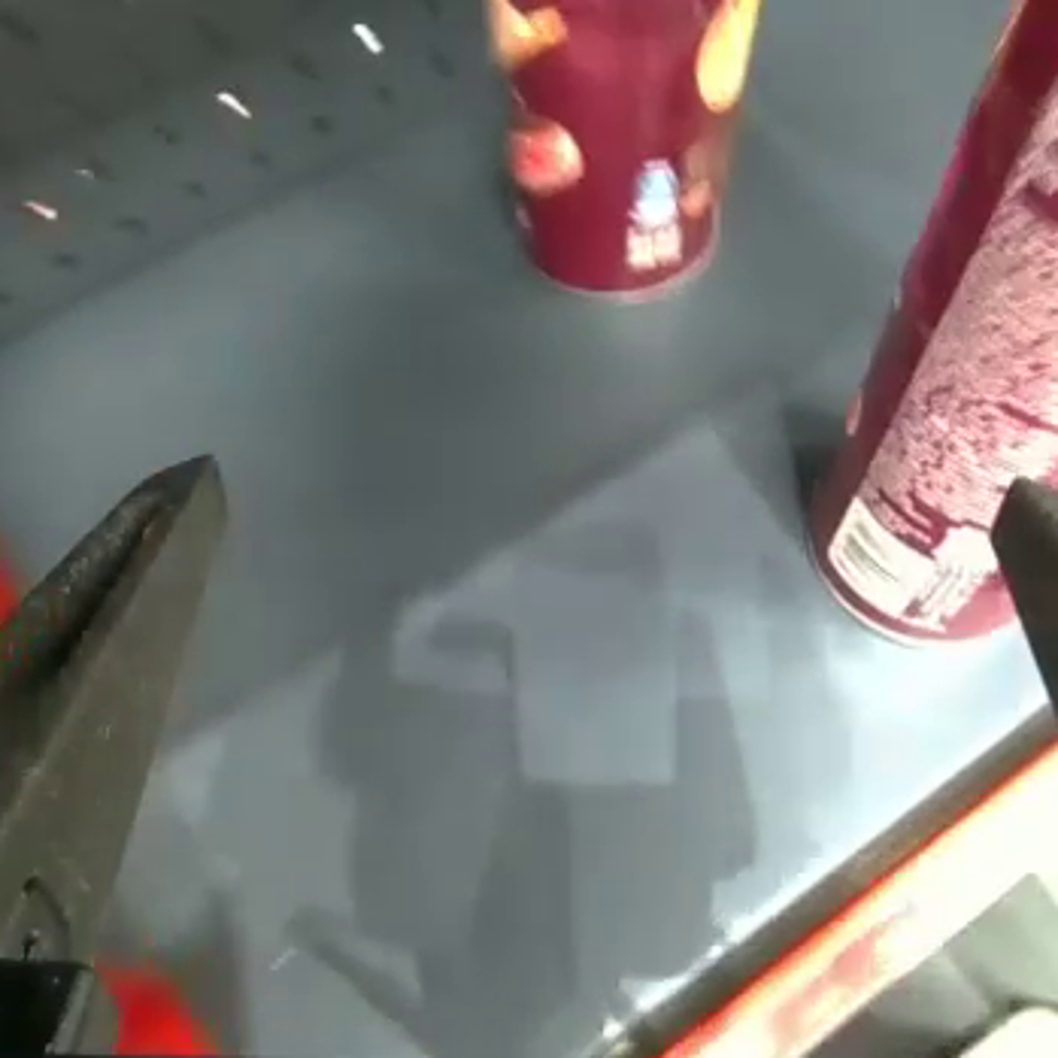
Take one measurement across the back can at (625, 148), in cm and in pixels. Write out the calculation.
Actual size ≈ 6.5 cm
Edges: (510, 148), (729, 148)
Size in the image = 729 − 510 = 219 px
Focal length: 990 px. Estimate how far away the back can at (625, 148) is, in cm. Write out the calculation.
Distance = focal length × actual size ÷ size in the image = 990 × 6.5 ÷ 219 = 29.4 cm
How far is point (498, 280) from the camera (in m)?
0.335
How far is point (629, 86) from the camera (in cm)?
26.5
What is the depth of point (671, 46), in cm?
25.5
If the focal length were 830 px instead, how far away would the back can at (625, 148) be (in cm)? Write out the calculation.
Distance = focal length × actual size ÷ size in the image = 830 × 6.5 ÷ 219 = 24.6 cm
